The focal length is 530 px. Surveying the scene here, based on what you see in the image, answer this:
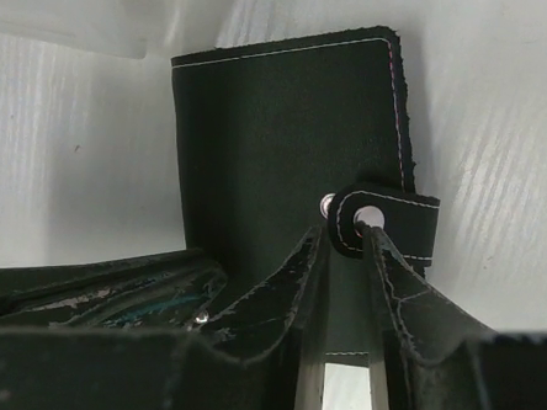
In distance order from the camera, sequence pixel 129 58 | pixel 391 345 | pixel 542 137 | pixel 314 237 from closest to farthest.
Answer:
1. pixel 391 345
2. pixel 314 237
3. pixel 542 137
4. pixel 129 58

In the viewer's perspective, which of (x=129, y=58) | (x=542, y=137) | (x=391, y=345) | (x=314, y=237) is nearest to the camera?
(x=391, y=345)

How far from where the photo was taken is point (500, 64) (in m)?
0.157

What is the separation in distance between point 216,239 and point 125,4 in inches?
3.33

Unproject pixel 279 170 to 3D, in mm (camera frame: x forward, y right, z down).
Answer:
(170, 2, -11)

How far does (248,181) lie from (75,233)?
7.6 centimetres

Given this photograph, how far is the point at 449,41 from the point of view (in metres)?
0.160

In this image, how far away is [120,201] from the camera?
0.663 feet

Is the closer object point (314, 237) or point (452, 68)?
point (314, 237)

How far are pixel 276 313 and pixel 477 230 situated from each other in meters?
0.109

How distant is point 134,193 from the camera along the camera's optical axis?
0.200 metres

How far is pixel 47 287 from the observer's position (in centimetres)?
14.6

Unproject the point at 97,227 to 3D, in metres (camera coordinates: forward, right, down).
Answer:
(0.207, -0.063, 0.008)

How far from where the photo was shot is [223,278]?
0.185m

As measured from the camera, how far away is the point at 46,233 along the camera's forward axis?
213mm

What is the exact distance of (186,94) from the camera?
174mm

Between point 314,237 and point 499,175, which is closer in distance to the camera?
point 314,237

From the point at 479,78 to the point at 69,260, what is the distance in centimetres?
16.2

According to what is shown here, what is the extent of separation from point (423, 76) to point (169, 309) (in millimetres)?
107

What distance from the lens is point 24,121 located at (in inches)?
8.01

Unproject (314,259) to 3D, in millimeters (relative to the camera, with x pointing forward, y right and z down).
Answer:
(116, 9, 12)

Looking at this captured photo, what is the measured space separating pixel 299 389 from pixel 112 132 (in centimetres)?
14.5

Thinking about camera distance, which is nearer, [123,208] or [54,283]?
[54,283]
